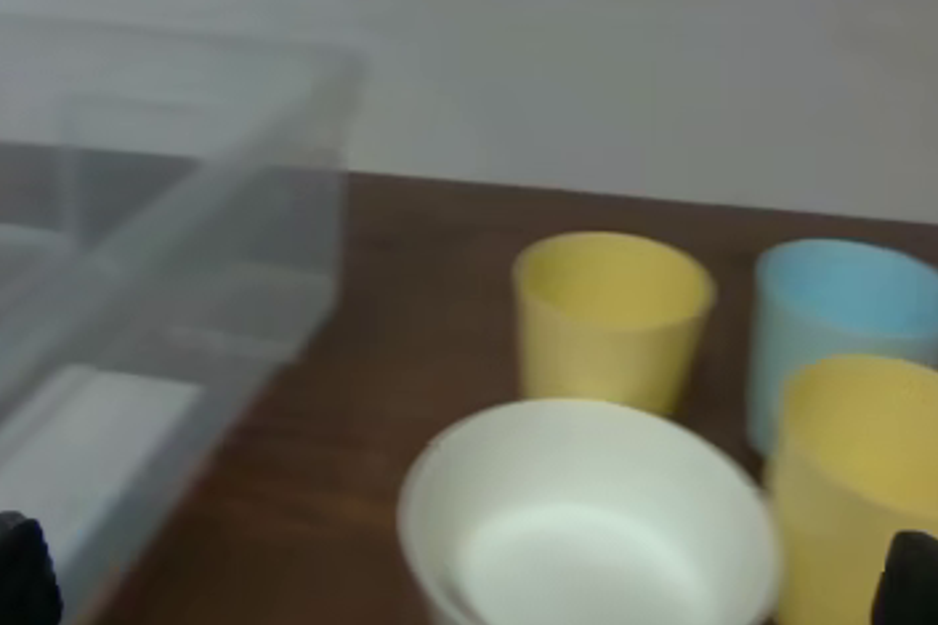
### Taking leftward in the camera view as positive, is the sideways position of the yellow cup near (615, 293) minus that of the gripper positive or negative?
negative

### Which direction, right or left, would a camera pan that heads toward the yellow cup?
right

